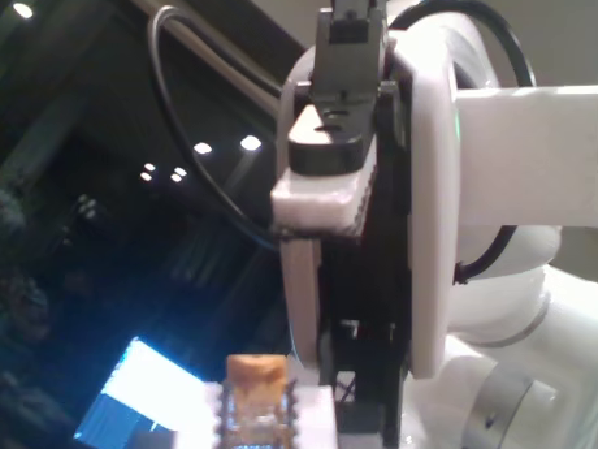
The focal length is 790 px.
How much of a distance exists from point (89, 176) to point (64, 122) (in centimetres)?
20.8

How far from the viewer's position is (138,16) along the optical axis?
2814mm

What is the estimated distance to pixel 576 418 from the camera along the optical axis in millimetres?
655

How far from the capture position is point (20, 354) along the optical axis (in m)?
2.69

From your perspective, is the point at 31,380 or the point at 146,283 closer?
the point at 31,380

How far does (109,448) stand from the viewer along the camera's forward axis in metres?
1.93

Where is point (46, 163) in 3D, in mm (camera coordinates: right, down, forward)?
(-900, -218, 2806)

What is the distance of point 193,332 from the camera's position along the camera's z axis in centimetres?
296.5

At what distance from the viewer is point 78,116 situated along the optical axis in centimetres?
285.4

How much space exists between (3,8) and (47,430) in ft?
4.75

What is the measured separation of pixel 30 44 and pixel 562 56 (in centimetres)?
177.1

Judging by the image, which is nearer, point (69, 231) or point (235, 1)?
point (235, 1)

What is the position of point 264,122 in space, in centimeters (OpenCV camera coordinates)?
(-13.5, -39.6, 309.2)

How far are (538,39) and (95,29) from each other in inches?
60.38

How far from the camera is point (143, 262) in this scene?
2.94 m

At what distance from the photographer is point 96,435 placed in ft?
6.31

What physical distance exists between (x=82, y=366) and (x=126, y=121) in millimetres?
900

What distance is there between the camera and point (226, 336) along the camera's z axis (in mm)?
3012

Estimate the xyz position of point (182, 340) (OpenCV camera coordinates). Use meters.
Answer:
(-0.434, 0.431, 2.944)

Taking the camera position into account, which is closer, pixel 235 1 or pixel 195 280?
pixel 235 1

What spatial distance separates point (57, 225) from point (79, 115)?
40.8cm
